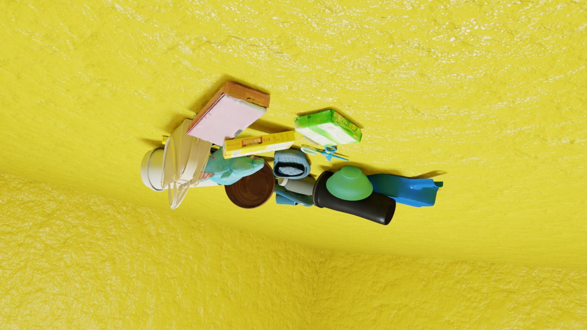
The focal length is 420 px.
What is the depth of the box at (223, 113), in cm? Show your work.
Opposite edges: (186, 133), (269, 96)
True size parallel to the image plane ≈ 17.8 cm
Apparent size = sqrt((269 - 186)^2 + (133 - 96)^2) = 91 px
Distance = focal length * true size / apparent size = 420 * 17.8 / 91 = 82.2 cm
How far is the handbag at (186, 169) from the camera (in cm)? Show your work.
Opposite edges: (189, 119), (172, 208)
True size parallel to the image plane ≈ 21.9 cm
Apparent size = sqrt((189 - 172)^2 + (208 - 119)^2) = 91 px
Distance = focal length * true size / apparent size = 420 * 21.9 / 91 = 101.1 cm
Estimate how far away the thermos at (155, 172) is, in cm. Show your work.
Opposite edges: (158, 147), (216, 185)
True size parallel to the image plane ≈ 19.9 cm
Apparent size = sqrt((216 - 158)^2 + (185 - 147)^2) = 69 px
Distance = focal length * true size / apparent size = 420 * 19.9 / 69 = 121.1 cm
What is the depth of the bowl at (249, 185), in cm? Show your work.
Opposite edges: (231, 202), (274, 175)
True size parallel to the image plane ≈ 14.1 cm
Apparent size = sqrt((274 - 231)^2 + (202 - 175)^2) = 51 px
Distance = focal length * true size / apparent size = 420 * 14.1 / 51 = 116.1 cm
